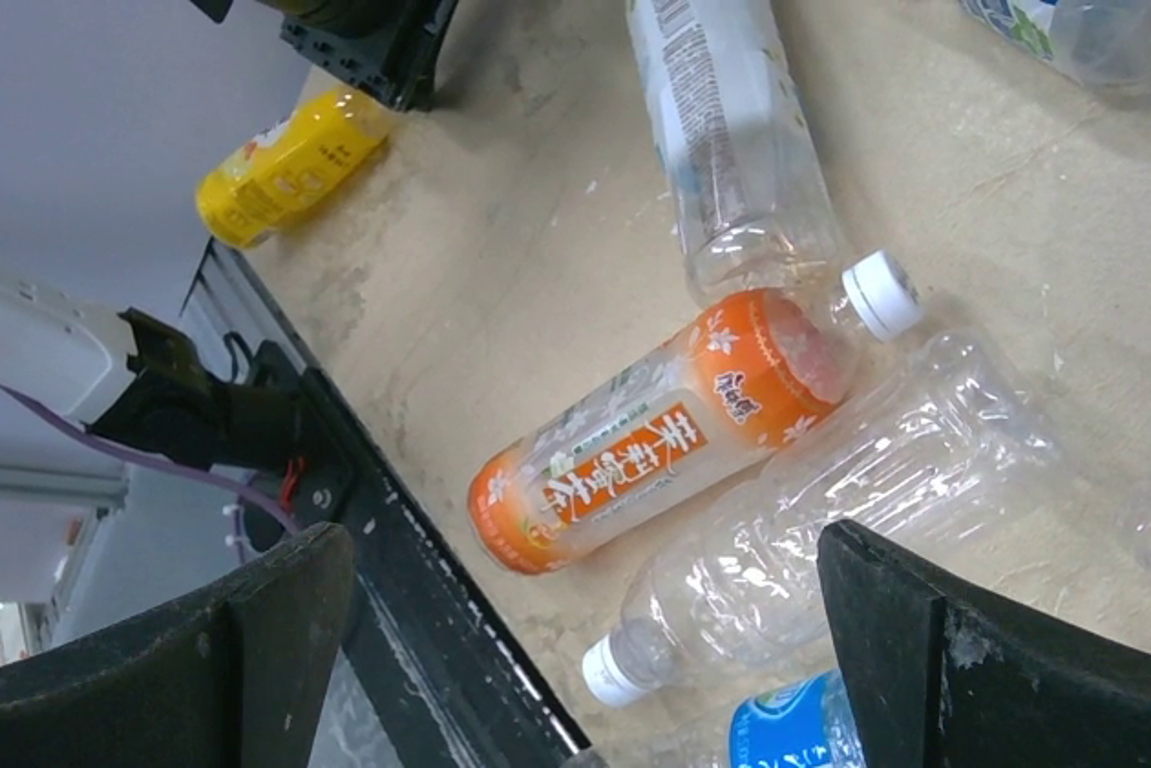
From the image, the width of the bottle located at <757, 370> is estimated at 5.8 centimetres.
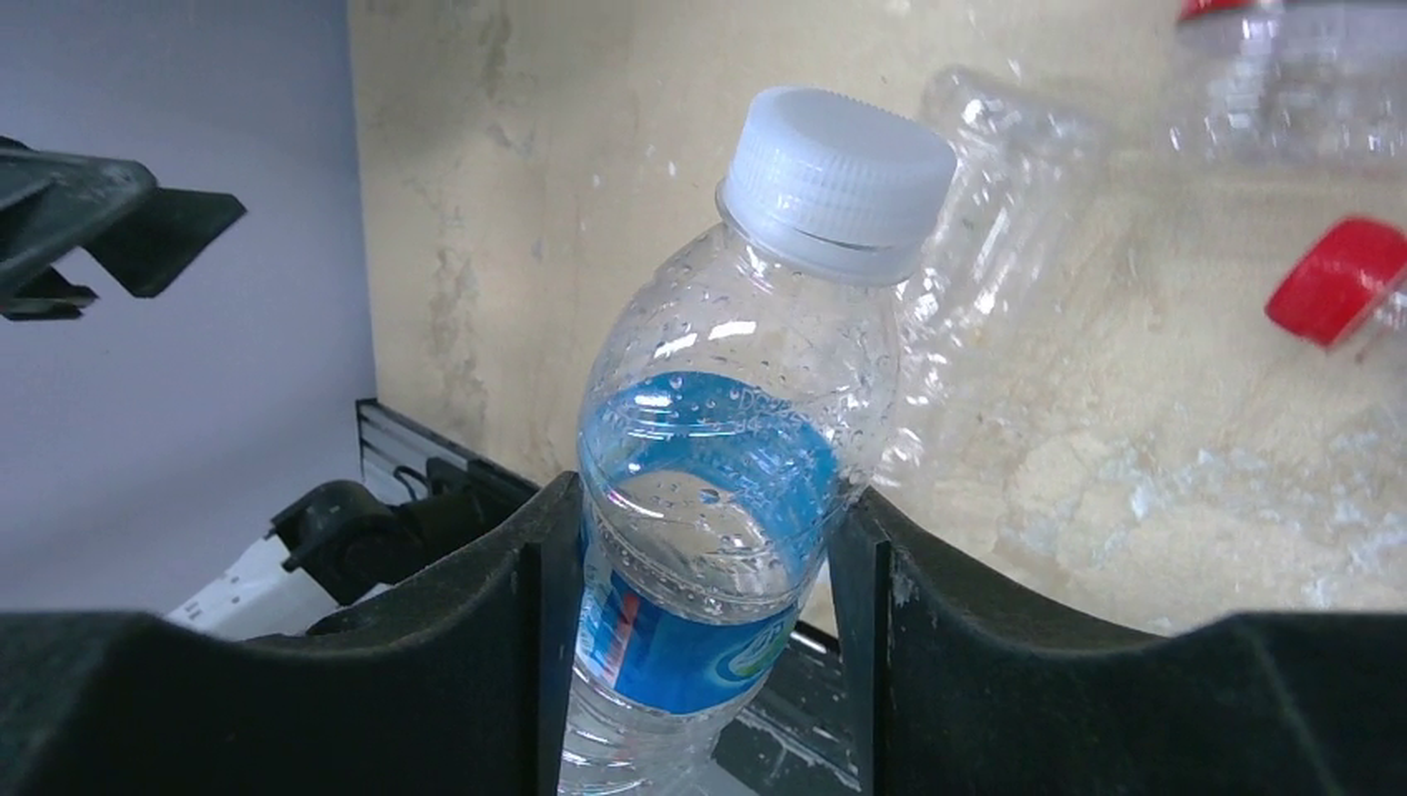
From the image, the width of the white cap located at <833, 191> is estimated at 2.9 centimetres.
